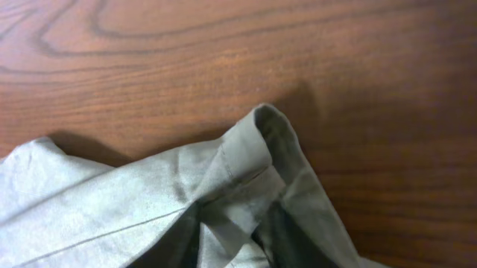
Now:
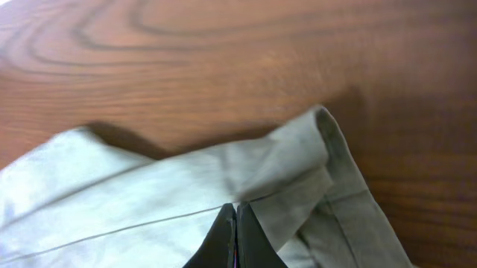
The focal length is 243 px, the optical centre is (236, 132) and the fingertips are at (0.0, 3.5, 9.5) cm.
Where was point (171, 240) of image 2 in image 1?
[128, 250]
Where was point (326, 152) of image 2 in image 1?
[268, 151]
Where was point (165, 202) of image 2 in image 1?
[120, 212]
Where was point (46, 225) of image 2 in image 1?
[3, 246]
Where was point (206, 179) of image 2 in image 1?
[158, 184]
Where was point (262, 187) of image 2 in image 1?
[208, 190]
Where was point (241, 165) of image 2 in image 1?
[190, 169]
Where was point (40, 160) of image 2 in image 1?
[1, 175]
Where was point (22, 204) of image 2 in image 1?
out of view
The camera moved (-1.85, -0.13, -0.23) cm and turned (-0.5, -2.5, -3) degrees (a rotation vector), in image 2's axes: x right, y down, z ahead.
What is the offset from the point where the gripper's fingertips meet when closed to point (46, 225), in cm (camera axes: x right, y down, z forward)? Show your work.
Match in image 1: (3, 246)
Lens distortion: small
Without the rotation = (3, 246) rotated by (0.5, 2.5, 3) degrees = (18, 227)
Parallax in x = 18 - 46 = -28 px
Pixels from centre = 18 - 236 = -218 px
Depth = (focal length * move right - pixels from centre * move ahead) / parallax = (243 * (-1.85) - (-218) * (-0.23)) / (-28) = (-449.55 - 50.14) / (-28) = -499.69 / (-28) = 17.8 cm
Right of the camera: about -14.1 cm
Down from the camera: about 7.0 cm
From the fingertips = (right, down, depth) - fingertips = (-14.1, 7.0, 17.8) - (0.0, 3.5, 9.5) = (-14.1, 3.5, 8.3) cm
Between the fingers? no
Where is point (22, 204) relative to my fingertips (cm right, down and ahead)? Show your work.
Match in image 1: out of view, so can't triangulate
Depth: about 20.9 cm
Right of the camera: about -18.6 cm
Down from the camera: about 6.2 cm
From the fingertips = (right, down, depth) - fingertips = (-18.6, 6.2, 20.9) - (0.0, 3.5, 9.5) = (-18.6, 2.7, 11.4) cm
Between the fingers? no
